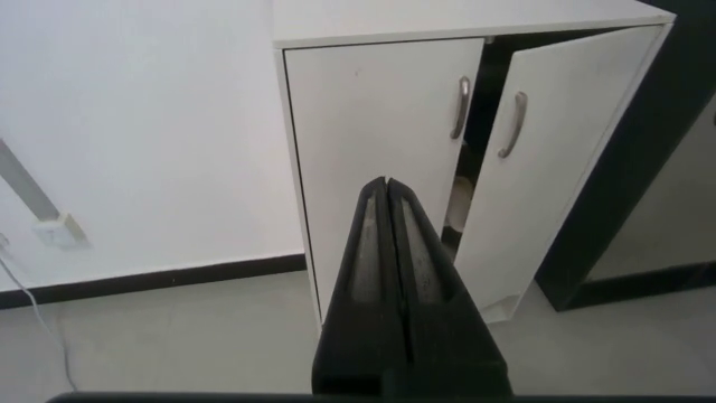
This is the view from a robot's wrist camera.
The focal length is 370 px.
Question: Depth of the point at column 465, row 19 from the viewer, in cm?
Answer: The camera is 45.4 centimeters from the point at column 465, row 19.

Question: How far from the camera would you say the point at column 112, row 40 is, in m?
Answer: The camera is 0.646 meters from the point at column 112, row 40.

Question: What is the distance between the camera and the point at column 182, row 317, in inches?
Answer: It's roughly 40.3 inches from the lens.

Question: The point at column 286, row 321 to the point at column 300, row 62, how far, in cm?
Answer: 77.9 centimeters or so.

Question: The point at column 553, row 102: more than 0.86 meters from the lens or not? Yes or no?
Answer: No

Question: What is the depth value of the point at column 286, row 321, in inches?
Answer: About 40.1 inches.

